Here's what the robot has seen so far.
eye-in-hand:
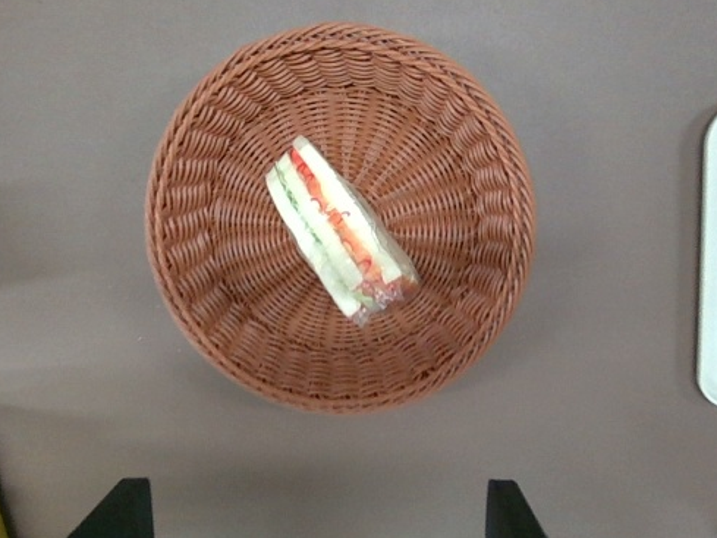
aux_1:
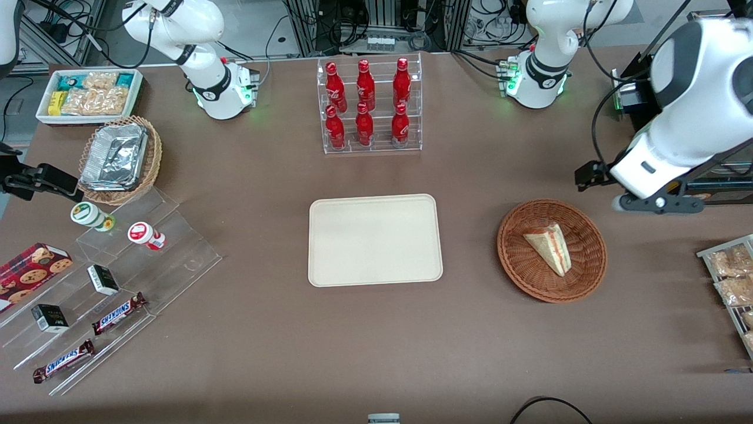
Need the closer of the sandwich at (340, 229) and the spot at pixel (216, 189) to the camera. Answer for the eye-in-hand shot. sandwich at (340, 229)
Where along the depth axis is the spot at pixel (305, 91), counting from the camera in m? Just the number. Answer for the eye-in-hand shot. 0.451
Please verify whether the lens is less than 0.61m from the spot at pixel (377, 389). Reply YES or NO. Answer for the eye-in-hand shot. YES
